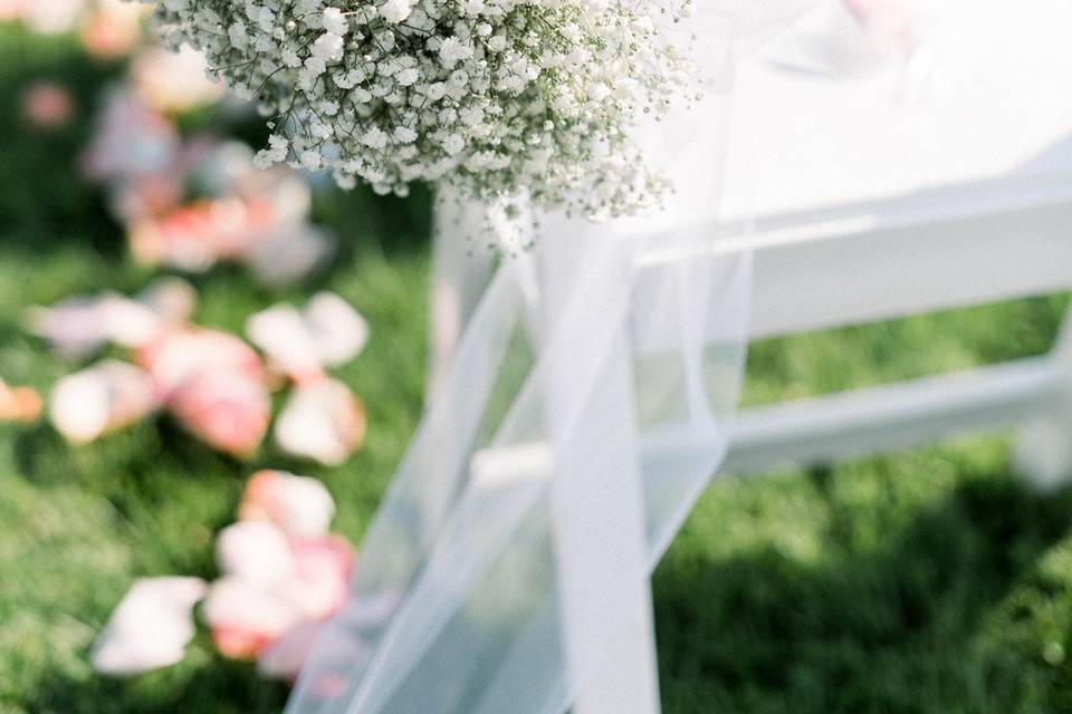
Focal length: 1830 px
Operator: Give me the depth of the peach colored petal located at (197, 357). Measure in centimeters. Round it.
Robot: 90 cm
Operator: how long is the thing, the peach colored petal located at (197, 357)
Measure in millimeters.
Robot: 60 mm
